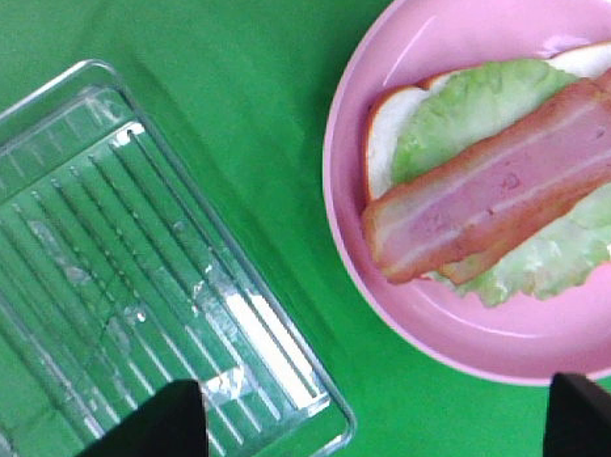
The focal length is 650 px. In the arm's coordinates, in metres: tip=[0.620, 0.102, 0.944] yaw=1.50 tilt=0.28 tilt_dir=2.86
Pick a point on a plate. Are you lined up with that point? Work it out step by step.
Plate: pixel (464, 16)
Going straight down, the gripper lands at: (339, 278)
Offset right in the picture ~ 0.057 m
Offset up in the picture ~ 0.128 m
Picture right, in the arm's axes = (cos(yaw), sin(yaw)) = (cos(1.50), sin(1.50)) = (0.071, 0.997)
Picture up, in the arm's axes = (-sin(yaw), cos(yaw)) = (-0.997, 0.071)
Move = offset right * picture right + offset up * picture up = 0.057 * (0.071, 0.997) + 0.128 * (-0.997, 0.071) = (-0.124, 0.066) m
Goal = tip + move = (0.620, 0.102) + (-0.124, 0.066) = (0.496, 0.168) m
Length of the move = sqrt((-0.124)**2 + 0.066**2) = 0.140 m
Lined up (within 0.02 m)? 0.140 >= 0.02, so no
